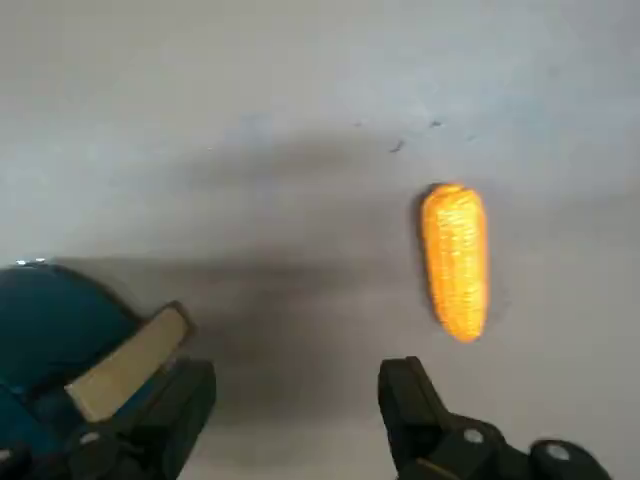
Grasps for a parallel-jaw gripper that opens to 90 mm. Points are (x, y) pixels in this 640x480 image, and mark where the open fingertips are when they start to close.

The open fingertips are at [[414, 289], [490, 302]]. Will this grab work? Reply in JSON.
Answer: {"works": true}

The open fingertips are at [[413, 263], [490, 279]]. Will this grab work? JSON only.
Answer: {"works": true}

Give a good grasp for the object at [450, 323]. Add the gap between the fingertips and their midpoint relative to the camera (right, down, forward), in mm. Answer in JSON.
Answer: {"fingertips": [[412, 266], [492, 255]], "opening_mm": 65, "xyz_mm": [108, 14, 323]}

